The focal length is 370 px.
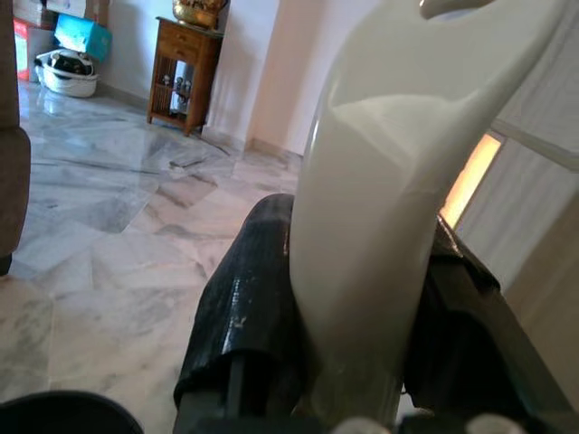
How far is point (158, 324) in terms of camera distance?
1.071 m

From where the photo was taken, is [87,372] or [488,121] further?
[87,372]

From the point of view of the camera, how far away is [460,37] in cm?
7.2

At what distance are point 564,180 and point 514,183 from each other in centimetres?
16.3

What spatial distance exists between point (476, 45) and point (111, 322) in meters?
1.146

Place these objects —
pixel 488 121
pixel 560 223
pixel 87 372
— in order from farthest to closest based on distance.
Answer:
pixel 87 372
pixel 560 223
pixel 488 121

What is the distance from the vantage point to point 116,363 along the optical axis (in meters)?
0.921

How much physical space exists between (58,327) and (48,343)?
0.160 feet

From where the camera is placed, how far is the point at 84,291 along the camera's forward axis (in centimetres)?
109.8

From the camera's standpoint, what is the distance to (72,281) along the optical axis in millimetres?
1120

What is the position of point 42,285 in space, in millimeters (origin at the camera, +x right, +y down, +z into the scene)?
(-725, 207, 1073)

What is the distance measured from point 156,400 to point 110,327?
258mm

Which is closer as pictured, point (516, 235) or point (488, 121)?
point (488, 121)

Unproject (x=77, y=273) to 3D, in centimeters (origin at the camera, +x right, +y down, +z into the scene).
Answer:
(-66.8, 18.6, 115.3)

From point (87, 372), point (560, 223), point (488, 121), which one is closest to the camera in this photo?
point (488, 121)

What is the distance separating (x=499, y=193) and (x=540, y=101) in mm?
256

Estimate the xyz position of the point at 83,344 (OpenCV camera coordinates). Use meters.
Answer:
(-0.532, 0.335, 0.947)

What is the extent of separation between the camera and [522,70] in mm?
66

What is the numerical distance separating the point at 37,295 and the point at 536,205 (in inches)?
50.21

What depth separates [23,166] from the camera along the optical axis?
2.986 ft

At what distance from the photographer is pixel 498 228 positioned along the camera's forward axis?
85.0cm

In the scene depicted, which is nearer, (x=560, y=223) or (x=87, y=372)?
(x=560, y=223)

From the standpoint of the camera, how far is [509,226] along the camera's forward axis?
80.8 centimetres
